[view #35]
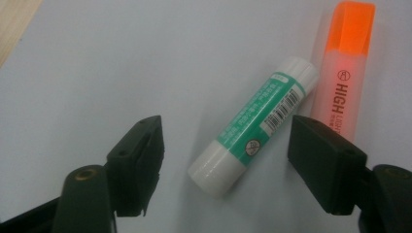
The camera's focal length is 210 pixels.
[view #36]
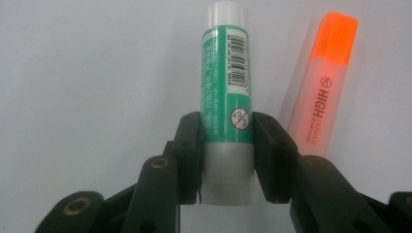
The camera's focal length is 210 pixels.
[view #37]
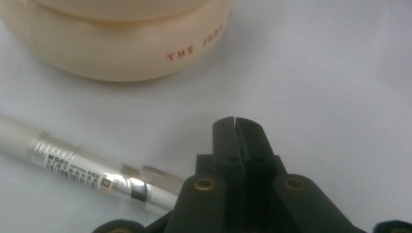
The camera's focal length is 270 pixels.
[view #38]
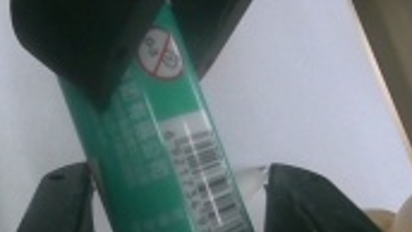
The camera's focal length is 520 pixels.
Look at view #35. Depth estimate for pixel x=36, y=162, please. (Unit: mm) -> around 161mm
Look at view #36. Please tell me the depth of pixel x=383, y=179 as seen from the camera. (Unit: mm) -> around 137mm
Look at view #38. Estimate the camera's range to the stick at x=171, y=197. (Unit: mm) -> around 86mm
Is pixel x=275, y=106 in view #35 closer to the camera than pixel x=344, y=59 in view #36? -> yes
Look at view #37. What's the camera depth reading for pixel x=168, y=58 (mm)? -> around 108mm
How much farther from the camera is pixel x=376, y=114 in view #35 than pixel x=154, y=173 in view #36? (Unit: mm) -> 69mm
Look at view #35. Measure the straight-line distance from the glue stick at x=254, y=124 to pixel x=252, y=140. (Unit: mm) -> around 9mm
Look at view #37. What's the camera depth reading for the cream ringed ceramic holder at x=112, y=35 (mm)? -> around 94mm
